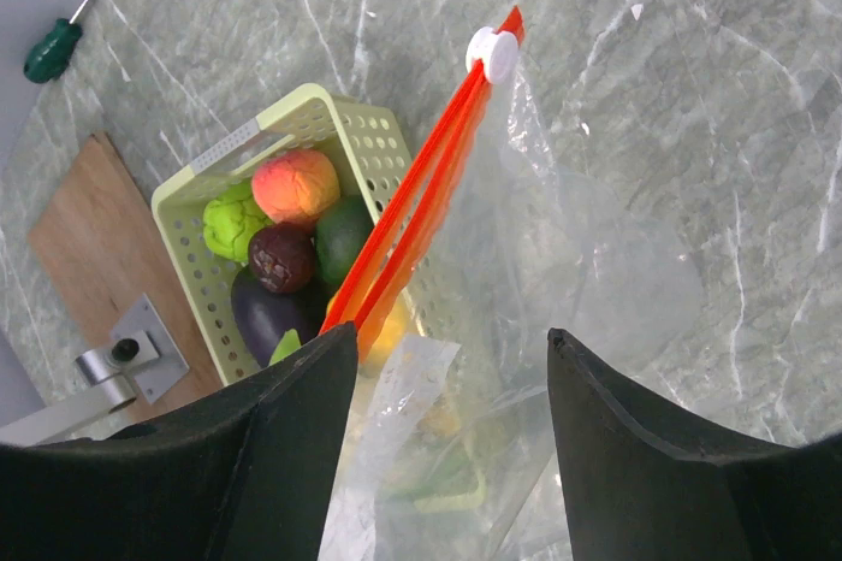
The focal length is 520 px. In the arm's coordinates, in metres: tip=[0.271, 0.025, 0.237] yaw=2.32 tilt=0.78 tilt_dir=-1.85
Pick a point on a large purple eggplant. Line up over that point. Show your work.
Large purple eggplant: pixel (270, 313)
Spot straight below the gripper: (619, 231)
Offset right in the image: about -0.249 m
Offset up in the image: about -0.071 m
Image right, in the arm's axes = (cos(yaw), sin(yaw)) = (cos(2.32), sin(2.32)) = (-0.681, 0.732)
Image up, in the arm's axes = (-sin(yaw), cos(yaw)) = (-0.732, -0.681)
Move = offset right * image right + offset up * image up = -0.249 * (-0.681, 0.732) + (-0.071) * (-0.732, -0.681) = (0.222, -0.134) m
New position = tip + move = (0.271, 0.025) + (0.222, -0.134) = (0.493, -0.109) m
Length of the move = sqrt(0.222^2 + (-0.134)^2) = 0.259 m
Lined up before the move (within 0.02 m)? 0.259 >= 0.02, so no
